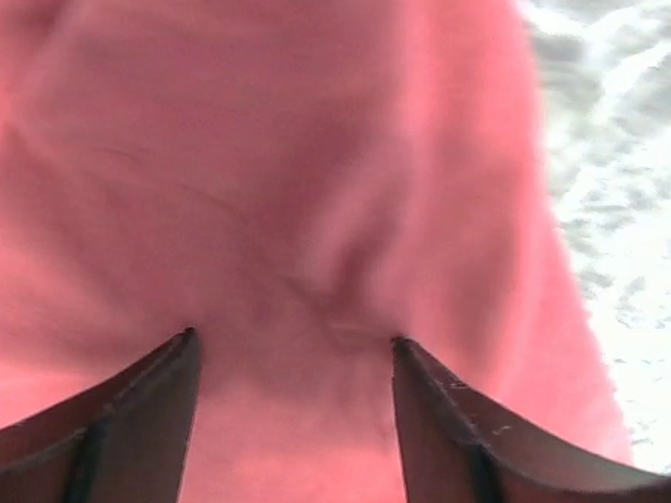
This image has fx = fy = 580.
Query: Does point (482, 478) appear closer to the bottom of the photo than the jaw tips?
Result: Yes.
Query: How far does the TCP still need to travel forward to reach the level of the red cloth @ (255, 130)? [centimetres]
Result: Approximately 3 cm.
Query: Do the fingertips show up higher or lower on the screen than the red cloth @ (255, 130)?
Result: Lower.
